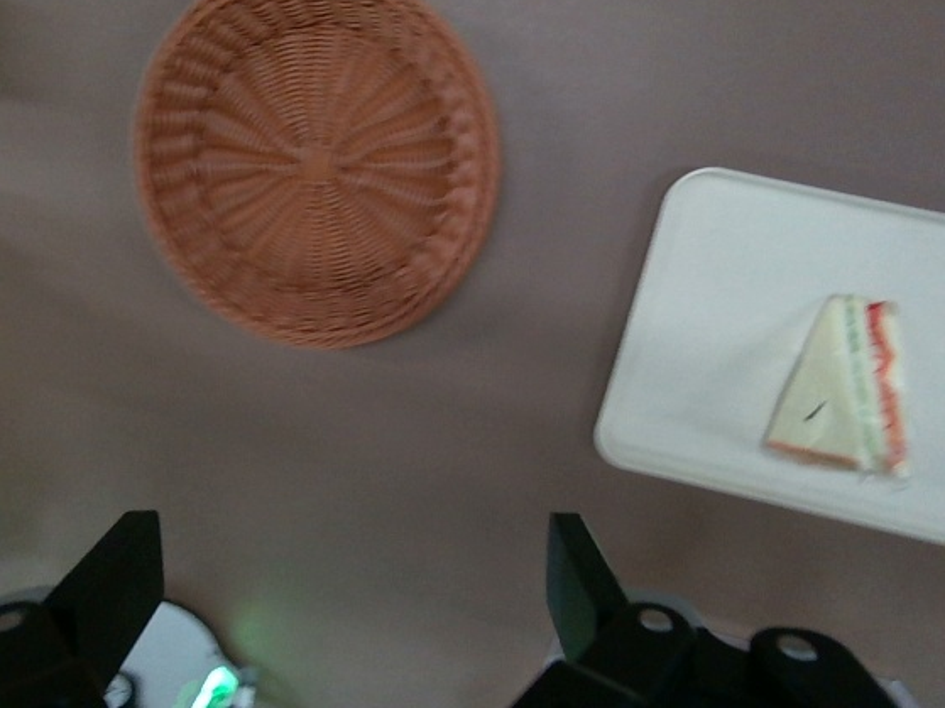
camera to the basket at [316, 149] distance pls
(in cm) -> 54.5 cm
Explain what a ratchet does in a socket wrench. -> It lets the handle drive the fastener in one direction and swing back freely in the other without being removed.
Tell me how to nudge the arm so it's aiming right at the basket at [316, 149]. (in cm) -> Left: 6.2 cm, up: 12.1 cm
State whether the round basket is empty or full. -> It is empty.
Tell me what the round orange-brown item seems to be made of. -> It seems to be made of woven wicker or a wicker-like material.
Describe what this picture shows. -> A gripper's black fingers reach over a brownish-grey surface holding an empty round wicker basket and a white tray with a wedge-shaped sandwich on it.
